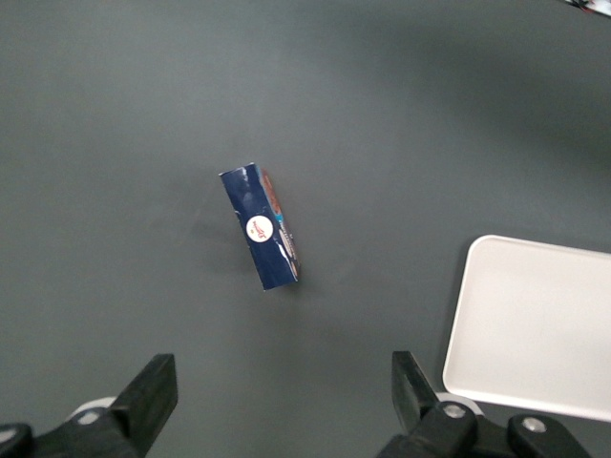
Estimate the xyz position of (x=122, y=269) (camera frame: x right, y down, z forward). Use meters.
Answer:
(-0.292, 0.056, 0.580)

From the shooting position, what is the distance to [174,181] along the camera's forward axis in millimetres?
568

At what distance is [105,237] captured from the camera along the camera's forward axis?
57.5cm

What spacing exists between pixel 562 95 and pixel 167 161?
0.611 metres

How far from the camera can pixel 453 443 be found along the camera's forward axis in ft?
0.291

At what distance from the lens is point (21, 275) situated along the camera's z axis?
0.578 m

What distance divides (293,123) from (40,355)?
54.6 cm

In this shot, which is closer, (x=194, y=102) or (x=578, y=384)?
(x=194, y=102)

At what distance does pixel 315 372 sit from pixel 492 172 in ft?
1.380

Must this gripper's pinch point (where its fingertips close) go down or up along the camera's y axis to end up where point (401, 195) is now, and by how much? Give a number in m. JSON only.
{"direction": "up", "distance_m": 0.112}

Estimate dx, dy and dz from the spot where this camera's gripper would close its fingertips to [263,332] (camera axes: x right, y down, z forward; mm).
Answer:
(-60, 105, 427)

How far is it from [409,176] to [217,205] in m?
0.299

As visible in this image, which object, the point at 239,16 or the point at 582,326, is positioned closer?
the point at 239,16

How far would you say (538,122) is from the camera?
0.563 m

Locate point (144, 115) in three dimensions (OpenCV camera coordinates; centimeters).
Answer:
(-24.8, -17.9, 55.8)

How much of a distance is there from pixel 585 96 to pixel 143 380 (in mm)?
697

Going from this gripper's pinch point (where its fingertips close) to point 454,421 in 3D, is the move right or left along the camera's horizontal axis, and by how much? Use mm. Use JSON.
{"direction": "right", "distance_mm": 51}

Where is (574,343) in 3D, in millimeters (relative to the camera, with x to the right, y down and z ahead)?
(427, 175, 591)

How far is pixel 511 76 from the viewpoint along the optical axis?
55.7 cm

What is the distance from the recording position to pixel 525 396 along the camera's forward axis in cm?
59.9

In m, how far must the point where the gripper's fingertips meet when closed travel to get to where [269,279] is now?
0.301

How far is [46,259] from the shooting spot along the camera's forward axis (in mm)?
576

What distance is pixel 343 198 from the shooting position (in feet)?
1.877

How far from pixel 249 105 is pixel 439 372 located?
517mm
